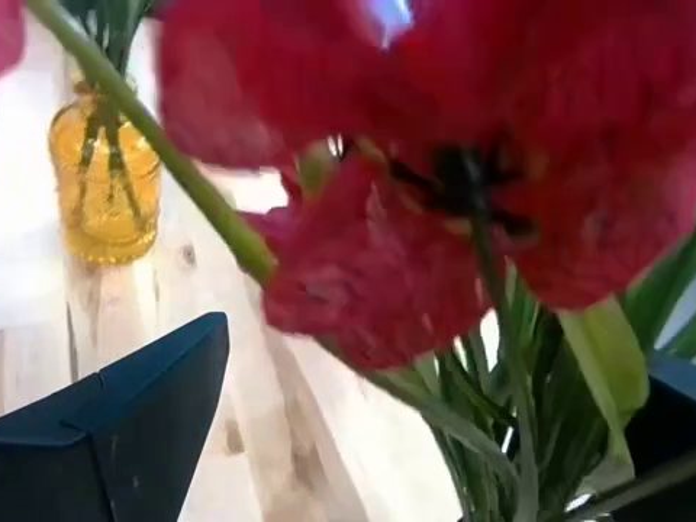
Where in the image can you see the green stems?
(512,406)

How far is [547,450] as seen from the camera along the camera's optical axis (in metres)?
0.08

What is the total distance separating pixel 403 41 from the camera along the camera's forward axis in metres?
0.05

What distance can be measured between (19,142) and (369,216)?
0.42 metres

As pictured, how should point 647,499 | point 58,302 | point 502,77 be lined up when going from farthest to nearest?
point 58,302, point 647,499, point 502,77

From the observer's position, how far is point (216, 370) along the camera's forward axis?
9.9 cm

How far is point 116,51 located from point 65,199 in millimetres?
111

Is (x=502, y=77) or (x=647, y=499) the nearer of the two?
(x=502, y=77)

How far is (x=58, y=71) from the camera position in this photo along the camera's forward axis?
445 millimetres

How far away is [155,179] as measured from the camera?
0.31 m

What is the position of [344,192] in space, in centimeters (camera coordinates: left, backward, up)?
(0.0, -6.1, 0.9)

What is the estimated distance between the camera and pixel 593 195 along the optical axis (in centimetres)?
5.3

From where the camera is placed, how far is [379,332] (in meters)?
0.07

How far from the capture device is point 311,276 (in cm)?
6.5

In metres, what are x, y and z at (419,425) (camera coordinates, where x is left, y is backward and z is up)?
(-0.050, -0.329, -0.115)

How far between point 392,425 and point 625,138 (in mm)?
301

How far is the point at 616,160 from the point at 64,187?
0.32 meters

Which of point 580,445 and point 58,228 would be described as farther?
point 58,228
